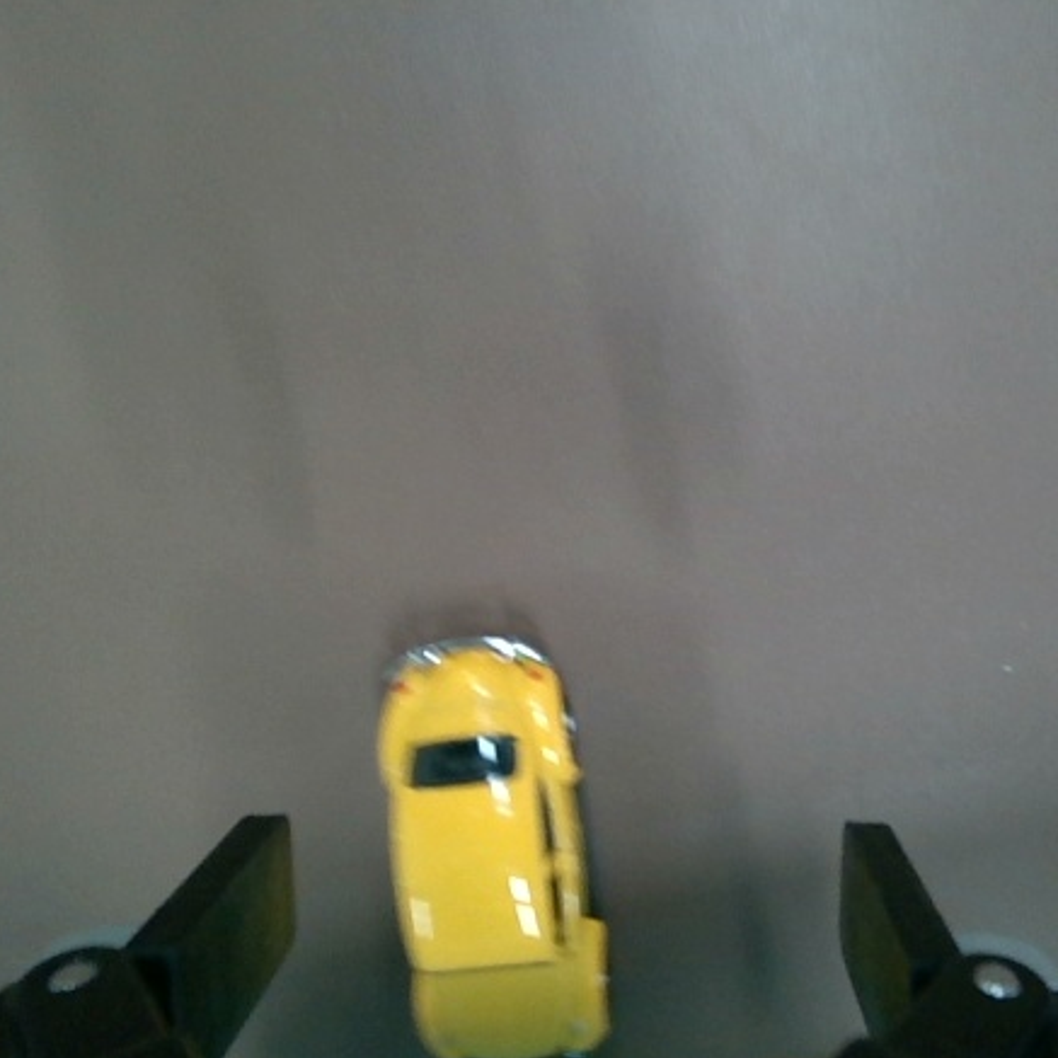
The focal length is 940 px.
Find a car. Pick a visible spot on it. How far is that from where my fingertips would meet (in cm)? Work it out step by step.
Where the fingertips would meet: at (575, 843), depth ≈ 16.4 cm
Car: at (492, 889), depth ≈ 21.4 cm
Forward = object depth − fingertip depth = 21.4 − 16.4 = 5.0 cm
Right of the fingertips ≈ -2.2 cm
Down from the fingertips ≈ 2.9 cm
Straight-line distance = √(forward² + right² + down²) = √(5.0² + (-2.2)² + 2.9²) = 6.2 cm
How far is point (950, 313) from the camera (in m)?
0.233
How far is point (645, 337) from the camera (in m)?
0.235
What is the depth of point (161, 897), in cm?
25.0
